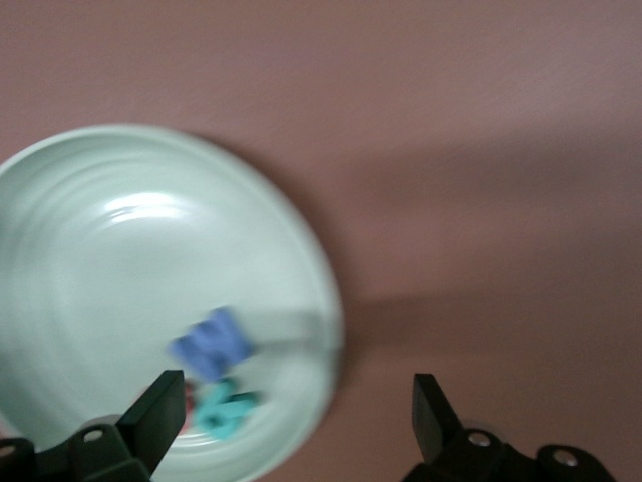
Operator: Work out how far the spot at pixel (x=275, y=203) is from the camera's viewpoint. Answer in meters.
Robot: 0.174
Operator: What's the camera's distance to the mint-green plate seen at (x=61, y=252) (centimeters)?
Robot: 21.3
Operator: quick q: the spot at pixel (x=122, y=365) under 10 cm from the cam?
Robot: No
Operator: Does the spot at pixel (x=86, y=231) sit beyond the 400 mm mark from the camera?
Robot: No
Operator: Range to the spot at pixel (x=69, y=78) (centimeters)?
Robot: 19.5
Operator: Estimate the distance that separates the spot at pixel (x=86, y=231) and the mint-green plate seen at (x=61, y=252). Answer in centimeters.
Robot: 2.0
